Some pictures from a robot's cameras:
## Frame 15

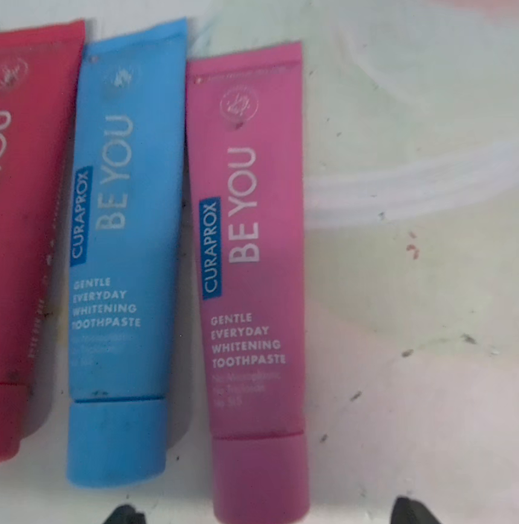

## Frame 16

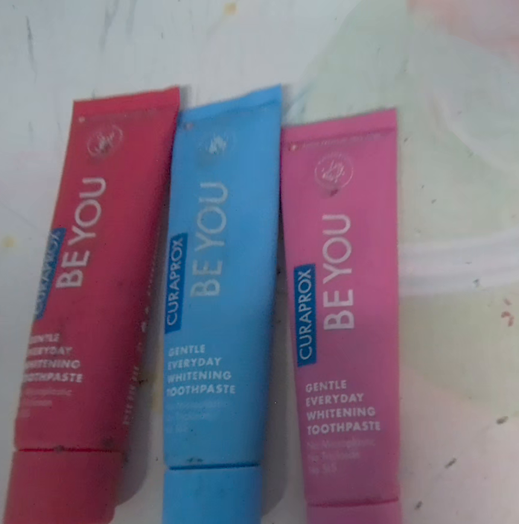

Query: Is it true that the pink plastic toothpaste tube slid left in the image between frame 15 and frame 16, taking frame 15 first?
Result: No
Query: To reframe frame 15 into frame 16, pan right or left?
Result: Left
